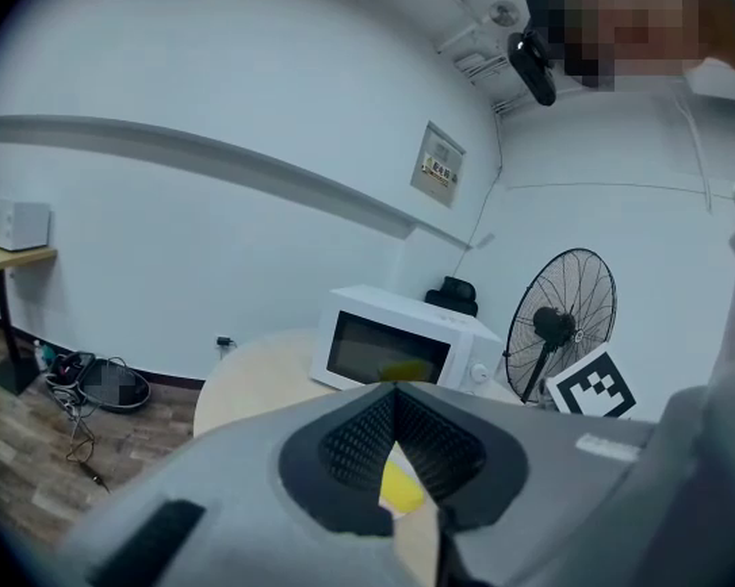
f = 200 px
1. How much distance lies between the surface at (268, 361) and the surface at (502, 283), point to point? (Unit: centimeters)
The distance is about 171.9 centimeters.
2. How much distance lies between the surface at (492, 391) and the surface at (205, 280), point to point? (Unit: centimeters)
The distance is about 153.1 centimeters.
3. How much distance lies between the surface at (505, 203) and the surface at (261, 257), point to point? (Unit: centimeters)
The distance is about 201.3 centimeters.
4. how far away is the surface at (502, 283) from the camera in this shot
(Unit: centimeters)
About 149.1 centimeters from the camera.
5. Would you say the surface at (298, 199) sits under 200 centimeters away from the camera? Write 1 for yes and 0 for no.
1
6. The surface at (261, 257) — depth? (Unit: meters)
I'd say 1.147 meters.
